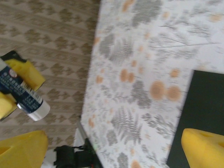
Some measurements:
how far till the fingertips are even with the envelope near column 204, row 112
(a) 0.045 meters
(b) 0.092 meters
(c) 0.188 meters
(b) 0.092 meters
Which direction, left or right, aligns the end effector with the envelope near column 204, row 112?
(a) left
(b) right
(b) right
